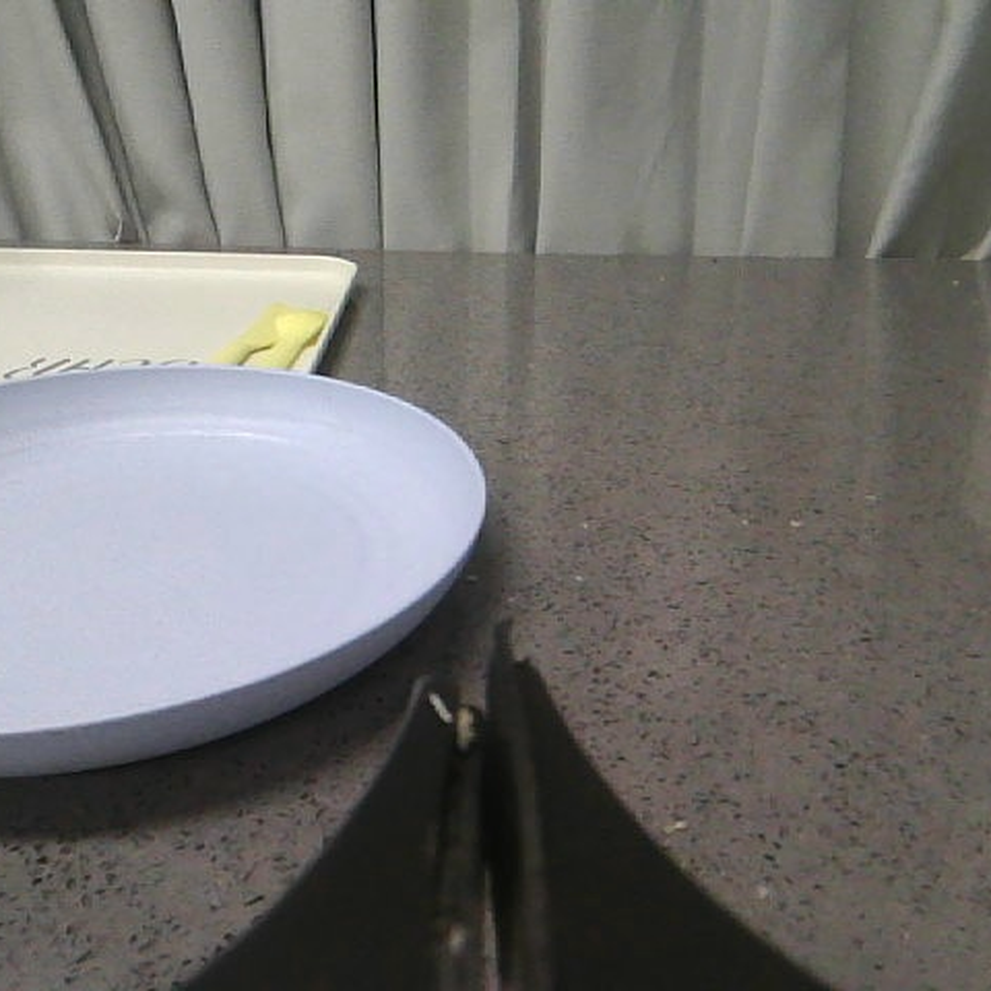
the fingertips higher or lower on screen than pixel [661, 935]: higher
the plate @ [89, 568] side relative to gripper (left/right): left
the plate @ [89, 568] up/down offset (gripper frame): 7 cm down
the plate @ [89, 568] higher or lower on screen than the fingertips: higher
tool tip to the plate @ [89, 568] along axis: 19 cm
